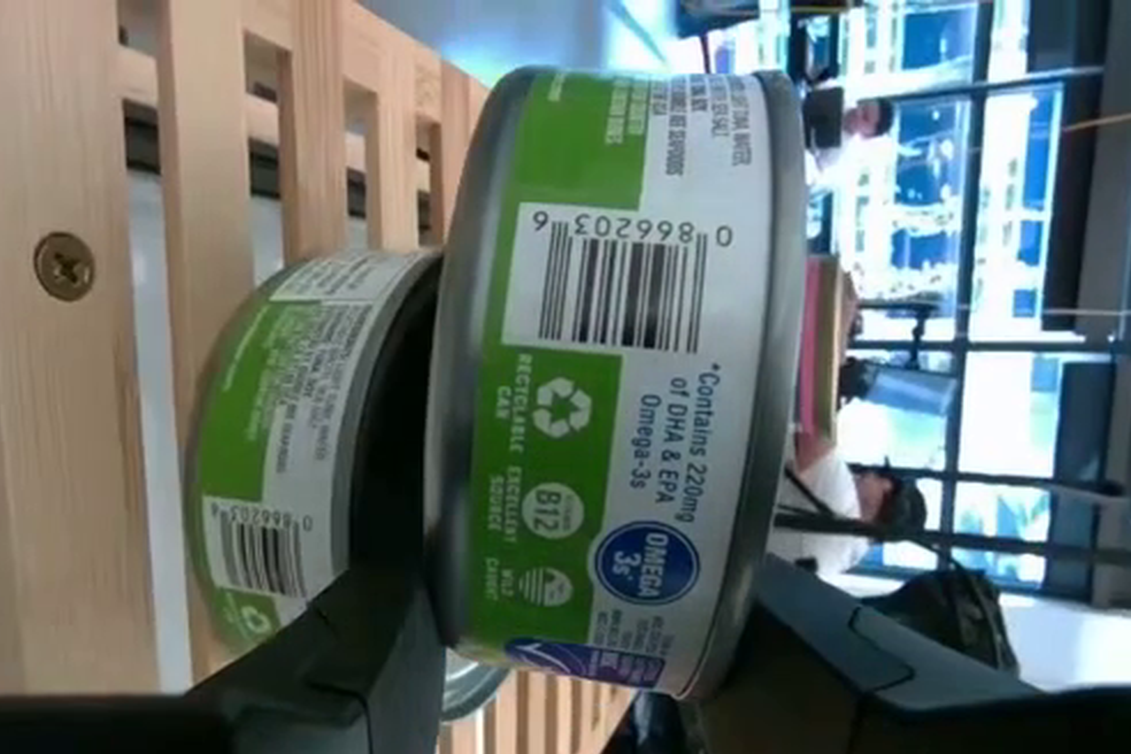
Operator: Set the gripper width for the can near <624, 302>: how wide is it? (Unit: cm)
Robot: About 3.3 cm.
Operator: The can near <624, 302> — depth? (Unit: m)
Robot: About 0.068 m.
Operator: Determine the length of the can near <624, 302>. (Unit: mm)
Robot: About 64 mm.
